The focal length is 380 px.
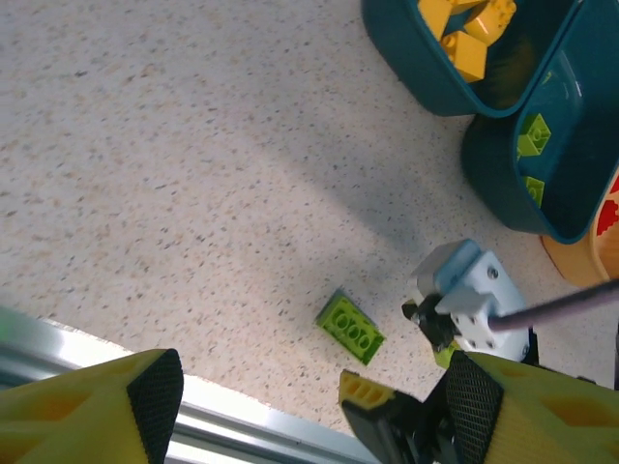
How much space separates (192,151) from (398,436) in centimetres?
21.5

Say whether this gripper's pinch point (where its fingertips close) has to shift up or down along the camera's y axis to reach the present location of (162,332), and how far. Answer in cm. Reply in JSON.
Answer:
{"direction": "down", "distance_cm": 3.3}

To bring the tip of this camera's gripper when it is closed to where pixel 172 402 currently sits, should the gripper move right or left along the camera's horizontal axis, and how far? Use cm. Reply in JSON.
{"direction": "left", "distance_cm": 3.3}

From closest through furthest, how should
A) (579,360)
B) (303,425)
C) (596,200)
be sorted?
(303,425), (596,200), (579,360)

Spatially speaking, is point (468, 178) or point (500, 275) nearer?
point (500, 275)

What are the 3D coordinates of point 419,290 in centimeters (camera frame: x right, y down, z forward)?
(5.7, 3.0, 19.4)

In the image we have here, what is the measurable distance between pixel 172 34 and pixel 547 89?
0.42 meters

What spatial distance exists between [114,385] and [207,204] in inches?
7.83

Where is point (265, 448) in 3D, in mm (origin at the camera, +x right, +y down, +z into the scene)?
(-35, 174, 300)

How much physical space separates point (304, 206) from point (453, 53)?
0.19 m

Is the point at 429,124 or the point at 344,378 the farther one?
the point at 429,124

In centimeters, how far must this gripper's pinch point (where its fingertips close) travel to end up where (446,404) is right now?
14.3

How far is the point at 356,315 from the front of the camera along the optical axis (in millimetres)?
319

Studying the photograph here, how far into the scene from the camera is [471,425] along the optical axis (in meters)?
0.08

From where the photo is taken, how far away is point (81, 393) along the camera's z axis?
0.07 metres

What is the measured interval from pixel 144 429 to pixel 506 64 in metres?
0.41

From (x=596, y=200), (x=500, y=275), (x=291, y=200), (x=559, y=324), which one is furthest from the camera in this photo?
(x=559, y=324)

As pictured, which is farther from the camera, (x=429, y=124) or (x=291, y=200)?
(x=429, y=124)

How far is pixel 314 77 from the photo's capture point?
0.29 metres

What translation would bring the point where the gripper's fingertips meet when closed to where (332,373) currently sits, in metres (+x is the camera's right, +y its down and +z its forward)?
(0.018, 0.088, 0.230)

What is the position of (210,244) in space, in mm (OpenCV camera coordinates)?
(-69, 9, 263)

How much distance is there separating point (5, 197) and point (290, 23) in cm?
21.9

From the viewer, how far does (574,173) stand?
429 mm

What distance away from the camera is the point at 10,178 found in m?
0.20

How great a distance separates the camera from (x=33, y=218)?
0.21m

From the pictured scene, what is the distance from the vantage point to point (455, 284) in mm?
186

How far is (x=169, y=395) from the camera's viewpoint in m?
0.09
